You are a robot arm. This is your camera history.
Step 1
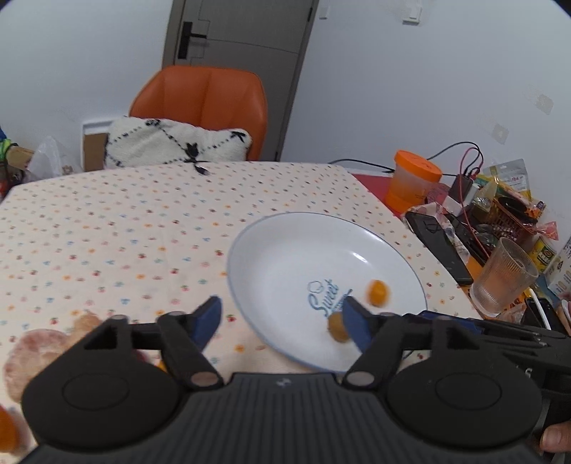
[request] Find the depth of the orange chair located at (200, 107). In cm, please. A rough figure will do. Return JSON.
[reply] {"result_cm": 80}
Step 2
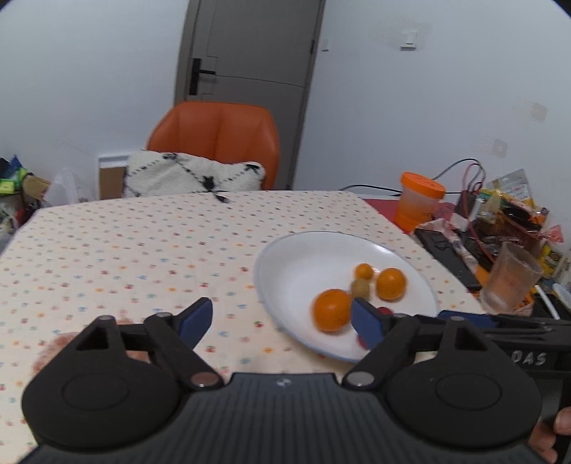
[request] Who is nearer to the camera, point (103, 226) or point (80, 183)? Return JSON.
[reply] {"result": "point (103, 226)"}
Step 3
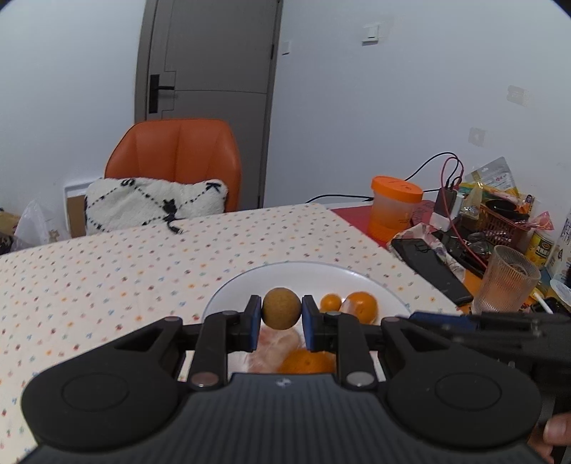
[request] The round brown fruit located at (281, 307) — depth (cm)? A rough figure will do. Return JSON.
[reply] {"result_cm": 14}
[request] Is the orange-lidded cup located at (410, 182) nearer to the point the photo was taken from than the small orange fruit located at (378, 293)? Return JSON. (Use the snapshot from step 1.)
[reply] {"result": false}
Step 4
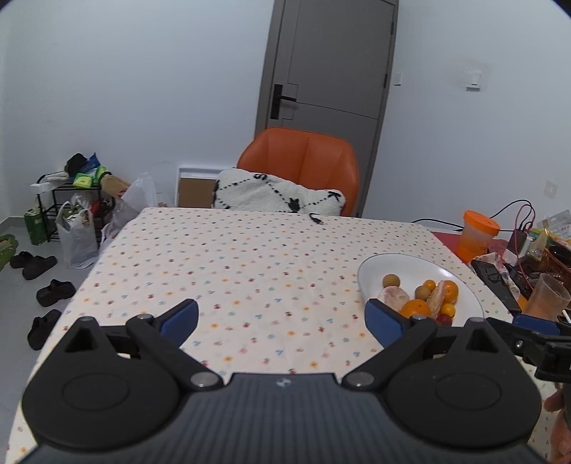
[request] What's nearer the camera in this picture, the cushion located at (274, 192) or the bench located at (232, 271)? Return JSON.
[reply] {"result": "bench"}
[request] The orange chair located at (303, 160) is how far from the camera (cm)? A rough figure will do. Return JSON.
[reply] {"result_cm": 104}
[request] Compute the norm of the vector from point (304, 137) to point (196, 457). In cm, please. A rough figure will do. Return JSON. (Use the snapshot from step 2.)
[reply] {"result_cm": 188}
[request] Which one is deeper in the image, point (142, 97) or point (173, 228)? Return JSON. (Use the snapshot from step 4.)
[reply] {"result": "point (142, 97)"}
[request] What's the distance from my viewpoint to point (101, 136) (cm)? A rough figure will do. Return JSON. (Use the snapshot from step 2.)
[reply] {"result_cm": 126}
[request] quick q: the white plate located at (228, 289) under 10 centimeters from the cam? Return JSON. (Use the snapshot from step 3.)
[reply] {"result": false}
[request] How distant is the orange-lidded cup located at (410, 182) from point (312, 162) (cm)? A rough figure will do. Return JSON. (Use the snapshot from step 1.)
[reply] {"result_cm": 117}
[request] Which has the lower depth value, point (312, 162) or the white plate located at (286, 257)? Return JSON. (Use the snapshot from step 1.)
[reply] {"result": "white plate located at (286, 257)"}
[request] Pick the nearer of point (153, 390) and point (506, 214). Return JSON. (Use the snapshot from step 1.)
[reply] {"result": "point (153, 390)"}
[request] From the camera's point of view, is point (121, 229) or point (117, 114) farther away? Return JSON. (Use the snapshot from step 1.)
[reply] {"result": "point (117, 114)"}
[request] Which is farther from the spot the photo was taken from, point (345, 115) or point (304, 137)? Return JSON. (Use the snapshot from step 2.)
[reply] {"result": "point (304, 137)"}
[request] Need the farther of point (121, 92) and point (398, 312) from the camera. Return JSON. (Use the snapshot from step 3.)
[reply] {"result": "point (121, 92)"}
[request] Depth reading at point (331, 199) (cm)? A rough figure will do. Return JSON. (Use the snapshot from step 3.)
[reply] {"result_cm": 131}
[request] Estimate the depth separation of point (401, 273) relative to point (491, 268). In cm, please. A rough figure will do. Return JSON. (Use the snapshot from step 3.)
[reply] {"result_cm": 10}
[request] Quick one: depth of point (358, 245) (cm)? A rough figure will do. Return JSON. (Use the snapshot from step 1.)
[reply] {"result_cm": 32}
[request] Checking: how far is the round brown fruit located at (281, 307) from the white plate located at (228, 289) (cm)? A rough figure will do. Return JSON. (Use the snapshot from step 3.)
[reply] {"result_cm": 13}
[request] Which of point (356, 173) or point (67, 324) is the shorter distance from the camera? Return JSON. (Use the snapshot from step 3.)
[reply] {"result": "point (67, 324)"}
